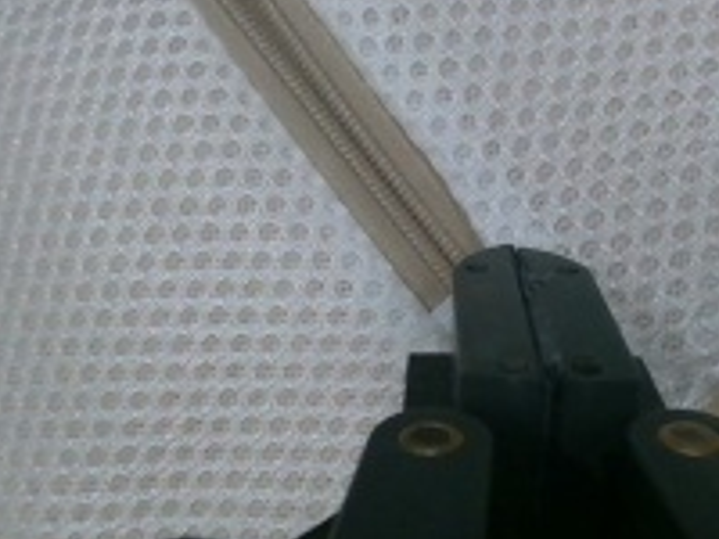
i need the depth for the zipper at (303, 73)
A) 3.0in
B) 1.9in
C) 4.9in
C)
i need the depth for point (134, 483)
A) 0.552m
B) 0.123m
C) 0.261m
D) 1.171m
B)
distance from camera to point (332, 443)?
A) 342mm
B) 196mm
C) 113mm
C)
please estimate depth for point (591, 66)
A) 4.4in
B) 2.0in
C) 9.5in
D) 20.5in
A)
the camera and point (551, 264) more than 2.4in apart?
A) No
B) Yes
B)
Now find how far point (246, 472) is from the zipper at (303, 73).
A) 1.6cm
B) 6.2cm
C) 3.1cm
B)
